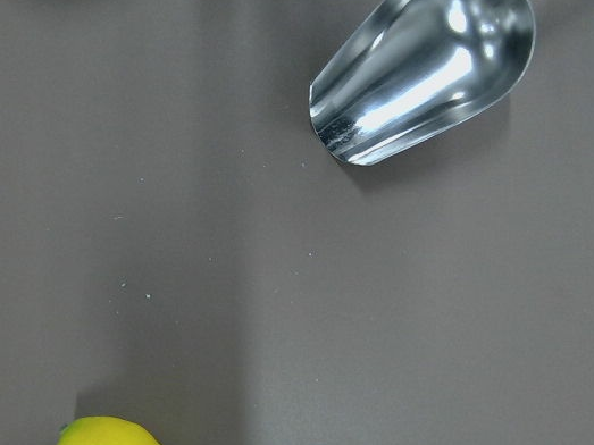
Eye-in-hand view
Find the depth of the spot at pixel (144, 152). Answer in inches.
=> Roughly 14.7 inches from the viewpoint.
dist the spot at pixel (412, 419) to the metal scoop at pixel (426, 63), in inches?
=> Just about 9.4 inches.
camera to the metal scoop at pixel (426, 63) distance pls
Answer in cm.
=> Estimated at 34.9 centimeters.
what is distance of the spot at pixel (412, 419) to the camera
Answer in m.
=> 0.359 meters.
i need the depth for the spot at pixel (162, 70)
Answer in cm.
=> The depth is 37.6 centimeters.
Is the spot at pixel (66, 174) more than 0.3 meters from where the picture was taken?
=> Yep
